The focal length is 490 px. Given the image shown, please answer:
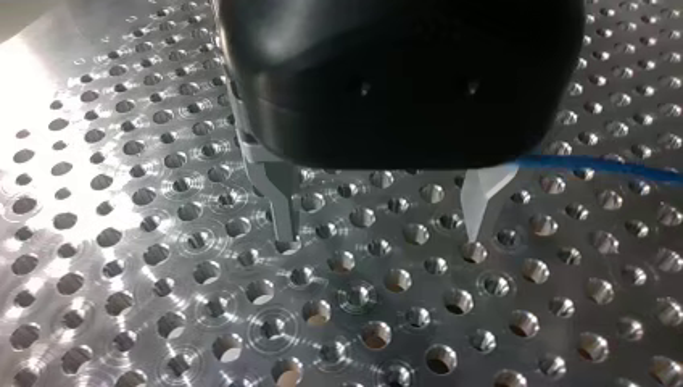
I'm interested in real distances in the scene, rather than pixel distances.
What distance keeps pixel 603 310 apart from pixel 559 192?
0.047 m

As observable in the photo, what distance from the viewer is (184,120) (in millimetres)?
213

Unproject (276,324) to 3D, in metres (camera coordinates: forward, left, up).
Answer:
(0.153, 0.022, -0.036)

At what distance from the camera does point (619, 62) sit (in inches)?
9.01

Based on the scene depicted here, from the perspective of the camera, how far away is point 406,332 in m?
0.150

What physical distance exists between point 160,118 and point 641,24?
0.782ft

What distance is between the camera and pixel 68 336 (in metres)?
0.153

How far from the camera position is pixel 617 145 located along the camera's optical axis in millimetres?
195

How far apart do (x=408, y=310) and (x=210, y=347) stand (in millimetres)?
62

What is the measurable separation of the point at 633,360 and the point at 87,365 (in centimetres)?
16.1

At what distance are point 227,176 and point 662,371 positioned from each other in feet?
0.520

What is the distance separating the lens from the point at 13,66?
0.240 metres

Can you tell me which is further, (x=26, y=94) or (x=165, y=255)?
(x=26, y=94)

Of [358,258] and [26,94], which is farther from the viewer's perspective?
[26,94]

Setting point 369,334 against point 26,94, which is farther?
point 26,94

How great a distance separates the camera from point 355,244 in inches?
6.71

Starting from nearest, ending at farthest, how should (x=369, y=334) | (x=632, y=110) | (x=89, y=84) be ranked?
(x=369, y=334)
(x=632, y=110)
(x=89, y=84)

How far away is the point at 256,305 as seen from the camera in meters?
0.157

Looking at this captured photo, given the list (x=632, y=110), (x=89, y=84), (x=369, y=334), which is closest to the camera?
(x=369, y=334)

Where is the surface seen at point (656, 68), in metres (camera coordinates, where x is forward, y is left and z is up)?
(0.225, -0.142, 0.064)

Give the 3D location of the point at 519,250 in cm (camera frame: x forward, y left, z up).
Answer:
(16.7, -5.9, -1.4)

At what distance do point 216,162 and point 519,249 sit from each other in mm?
120

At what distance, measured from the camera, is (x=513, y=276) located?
16.1 cm
